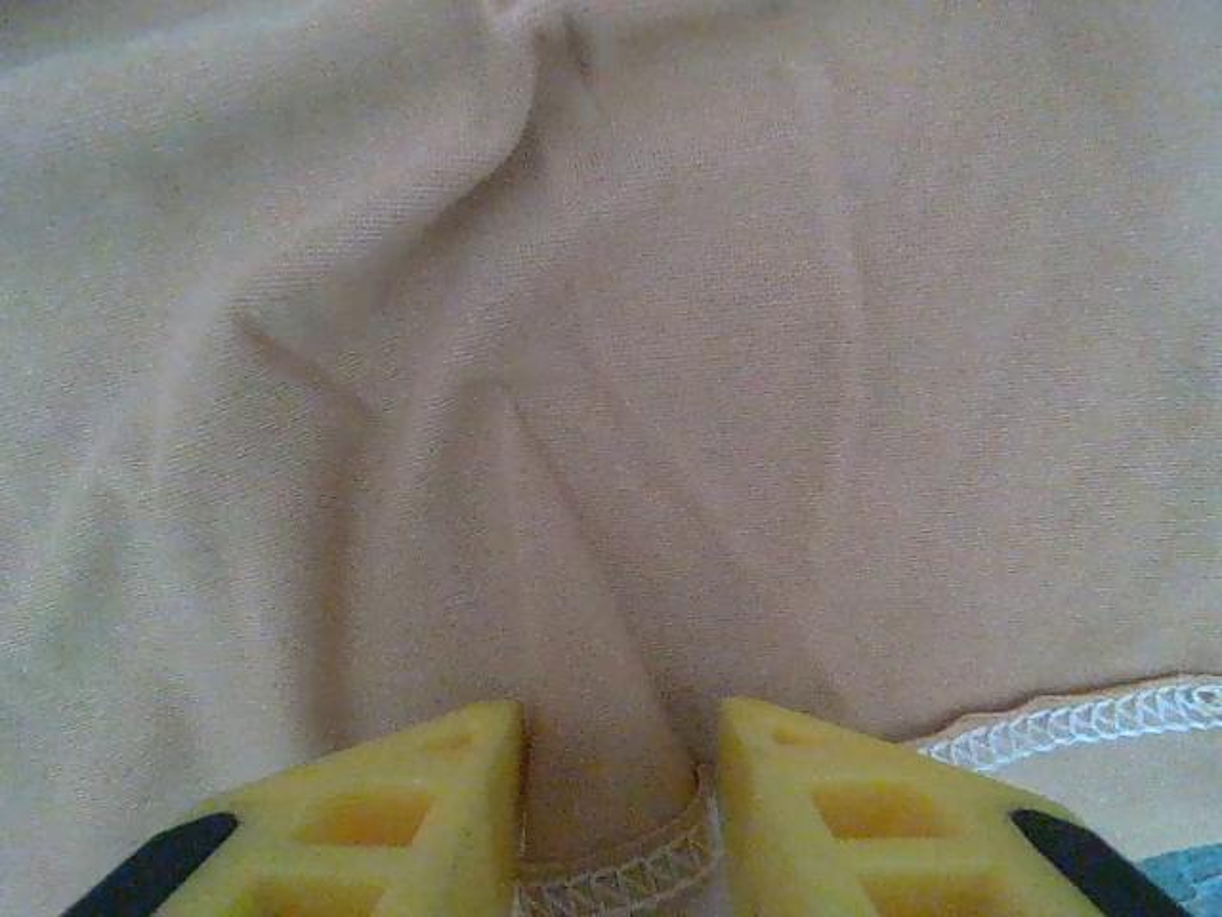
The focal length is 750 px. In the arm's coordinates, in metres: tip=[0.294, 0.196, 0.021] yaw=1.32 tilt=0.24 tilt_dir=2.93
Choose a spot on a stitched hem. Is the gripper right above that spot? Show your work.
Stitched hem: at (1070, 717)
Spot straight below the gripper: (622, 719)
Error right in the image ≈ 0.060 m
Error up in the image ≈ -0.002 m
Image right, in the arm's axes = (cos(yaw), sin(yaw)) = (cos(1.32), sin(1.32)) = (0.248, 0.969)
Image up, in the arm's axes = (-sin(yaw), cos(yaw)) = (-0.969, 0.248)
Move = error right × image right + error up × image up = 0.060 × (0.248, 0.969) + (-0.002) × (-0.969, 0.248) = (0.017, 0.058) m
New position = tip + move = (0.294, 0.196) + (0.017, 0.058) = (0.311, 0.254) m
Length of the move = √(0.017² + 0.058²) = 0.060 m
Lined up (within 0.02 m)? 0.060 ≥ 0.02, so no
